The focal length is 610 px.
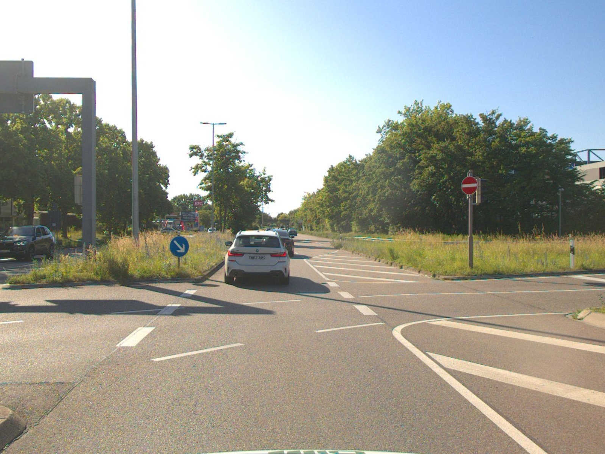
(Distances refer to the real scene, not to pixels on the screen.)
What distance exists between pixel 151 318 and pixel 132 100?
1379 centimetres

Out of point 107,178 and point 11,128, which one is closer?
point 11,128

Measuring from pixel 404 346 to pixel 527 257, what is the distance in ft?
54.0

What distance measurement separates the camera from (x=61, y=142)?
61.3 m

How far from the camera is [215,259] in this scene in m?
23.6

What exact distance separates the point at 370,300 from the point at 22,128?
51126 millimetres

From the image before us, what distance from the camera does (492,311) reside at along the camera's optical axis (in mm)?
11782

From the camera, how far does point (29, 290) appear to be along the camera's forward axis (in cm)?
1479

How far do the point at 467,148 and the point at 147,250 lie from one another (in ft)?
164

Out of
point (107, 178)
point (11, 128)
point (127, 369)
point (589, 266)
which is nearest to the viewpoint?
point (127, 369)

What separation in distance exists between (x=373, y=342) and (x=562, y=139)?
186 feet

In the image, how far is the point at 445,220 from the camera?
66.4 metres

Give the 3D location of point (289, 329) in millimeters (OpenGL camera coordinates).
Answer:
(-194, -1486, -9295)

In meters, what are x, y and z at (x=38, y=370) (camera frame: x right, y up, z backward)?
(-2.82, -1.45, -6.44)

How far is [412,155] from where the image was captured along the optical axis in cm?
6816

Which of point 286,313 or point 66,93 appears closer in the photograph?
point 286,313

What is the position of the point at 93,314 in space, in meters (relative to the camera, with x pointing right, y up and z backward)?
(-3.67, -1.47, -10.63)

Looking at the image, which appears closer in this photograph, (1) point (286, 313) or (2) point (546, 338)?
(2) point (546, 338)

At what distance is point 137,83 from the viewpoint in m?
22.4

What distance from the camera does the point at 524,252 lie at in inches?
1013

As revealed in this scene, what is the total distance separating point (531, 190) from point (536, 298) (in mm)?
44362

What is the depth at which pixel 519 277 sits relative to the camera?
19.8 meters

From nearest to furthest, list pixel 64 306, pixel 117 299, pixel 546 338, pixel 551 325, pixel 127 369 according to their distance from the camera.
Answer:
1. pixel 127 369
2. pixel 546 338
3. pixel 551 325
4. pixel 64 306
5. pixel 117 299
